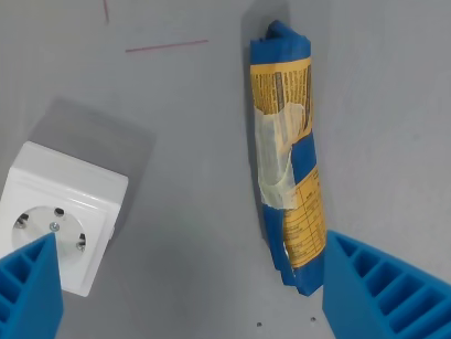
Prompt: Width of the blue bag please.
Response: 0.035m

Prompt: Distance of the blue bag seen at (288, 156) relative to the white wall socket block seen at (57, 216)?
Response: 0.132m

Prompt: Looking at this picture, how long is the blue bag?
Response: 0.155m

